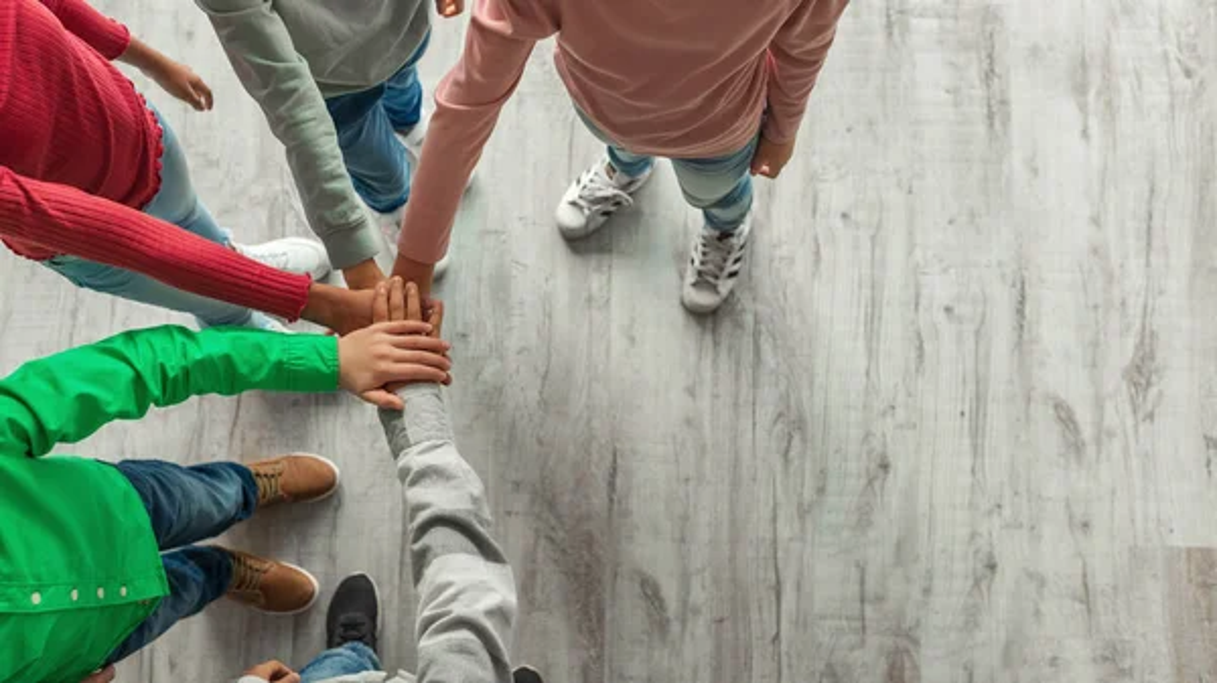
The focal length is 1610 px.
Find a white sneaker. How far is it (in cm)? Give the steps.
Position in the image: (714, 266)
Opposite edges: (690, 311), (749, 213)
Apparent span = sqrt((749 - 690)^2 + (311 - 213)^2) = 114 px
Actual span ≈ 27.6 cm
Depth = focal length * actual span / apparent span = 1610 * 27.6 / 114 = 389.8 cm
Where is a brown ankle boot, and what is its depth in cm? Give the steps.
Position in the image: (270, 584)
Opposite edges: (234, 572), (315, 598)
Apparent span = sqrt((315 - 234)^2 + (598 - 572)^2) = 85 px
Actual span ≈ 19.7 cm
Depth = focal length * actual span / apparent span = 1610 * 19.7 / 85 = 373.1 cm
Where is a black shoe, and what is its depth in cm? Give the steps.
Position in the image: (353, 613)
Opposite edges: (345, 643), (364, 574)
Apparent span = sqrt((364 - 345)^2 + (643 - 574)^2) = 72 px
Actual span ≈ 16.7 cm
Depth = focal length * actual span / apparent span = 1610 * 16.7 / 72 = 373.4 cm
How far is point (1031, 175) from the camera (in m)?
4.018
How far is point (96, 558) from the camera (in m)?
3.018
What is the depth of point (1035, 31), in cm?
408.9
